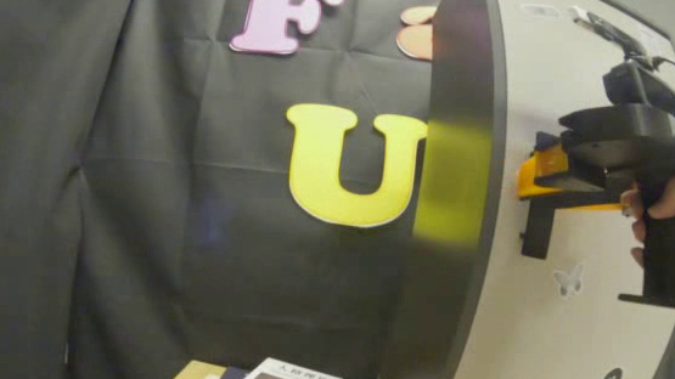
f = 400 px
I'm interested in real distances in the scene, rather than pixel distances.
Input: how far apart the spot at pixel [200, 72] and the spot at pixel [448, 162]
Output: They're about 0.765 metres apart.
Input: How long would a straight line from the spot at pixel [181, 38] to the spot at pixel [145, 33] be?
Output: Best guess: 0.119 metres.
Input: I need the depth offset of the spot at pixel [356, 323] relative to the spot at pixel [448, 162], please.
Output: Roughly 0.287 metres.
